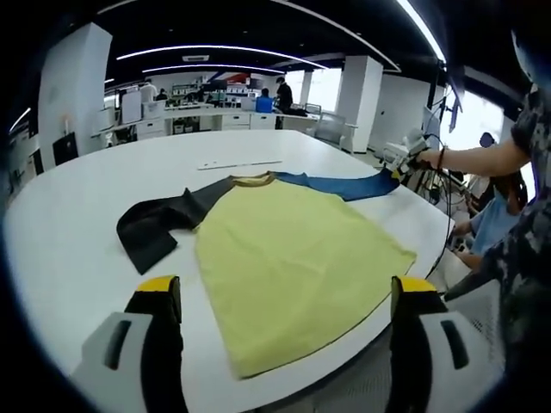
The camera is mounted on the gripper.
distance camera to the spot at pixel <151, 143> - 0.727 metres
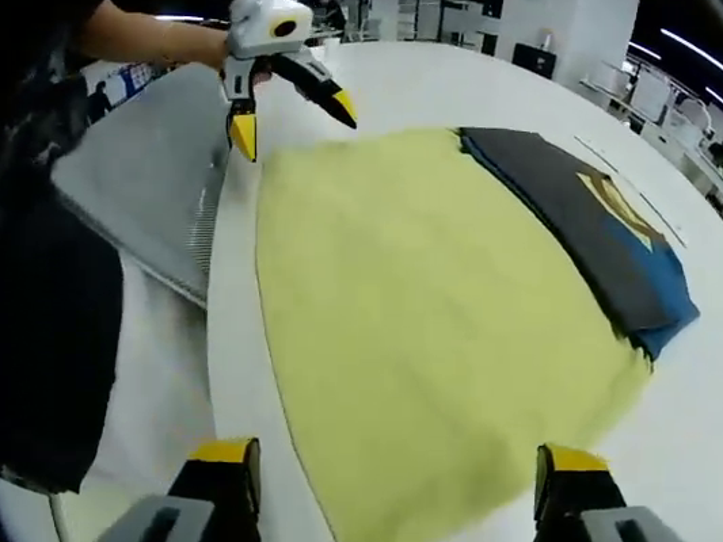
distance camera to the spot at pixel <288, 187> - 0.262 metres
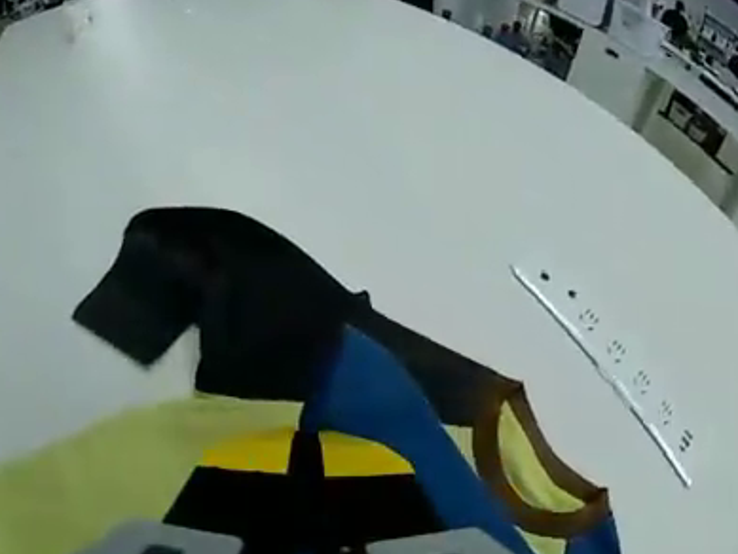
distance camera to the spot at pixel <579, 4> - 1.506 metres
